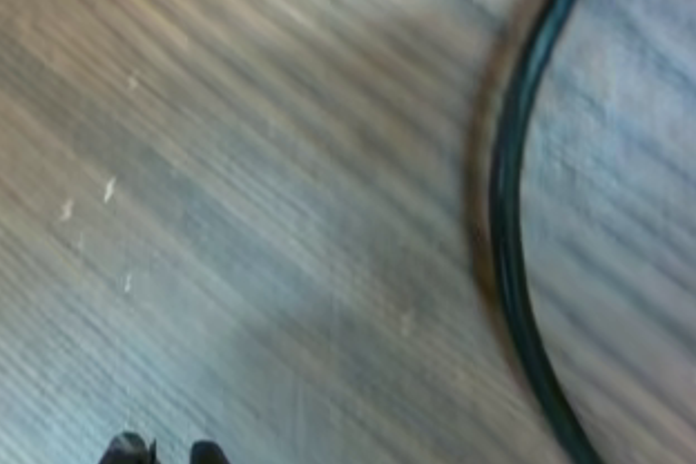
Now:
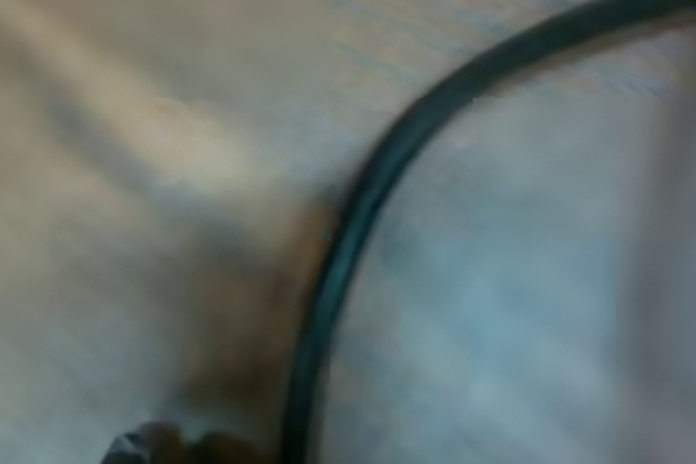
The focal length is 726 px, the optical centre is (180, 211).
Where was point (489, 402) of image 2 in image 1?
[667, 120]
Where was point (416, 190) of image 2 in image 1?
out of view
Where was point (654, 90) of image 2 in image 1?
out of view
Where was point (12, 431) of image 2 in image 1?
[275, 136]
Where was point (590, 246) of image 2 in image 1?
out of view
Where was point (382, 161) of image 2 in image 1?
out of view
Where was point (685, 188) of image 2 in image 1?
out of view
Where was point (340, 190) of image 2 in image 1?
out of view
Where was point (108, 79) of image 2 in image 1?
out of view
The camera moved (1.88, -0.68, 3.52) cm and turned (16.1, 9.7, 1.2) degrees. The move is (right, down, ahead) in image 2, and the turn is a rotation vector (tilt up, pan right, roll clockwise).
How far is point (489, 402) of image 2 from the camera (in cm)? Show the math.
Same point in image 1: (667, 120)
Lens distortion: small
With the camera's turn undone = (667, 120) rotated by (-16.1, -9.7, -1.2) degrees = (507, 317)
Disparity in y = 317 − 402 = -85 px
Pixels from centre = 317 − 211 = 106 px
Depth = (focal length × move down − pixels from centre × move ahead) ÷ disparity = (726 × (-0.68) − 106 × 3.52) ÷ (-85) = (-493.68 − 373.12) ÷ (-85) = -866.8 ÷ (-85) = 10.2 cm
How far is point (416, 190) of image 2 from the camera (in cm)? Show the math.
Same point in image 1: out of view, so can't triangulate
Depth ≈ 10.3 cm
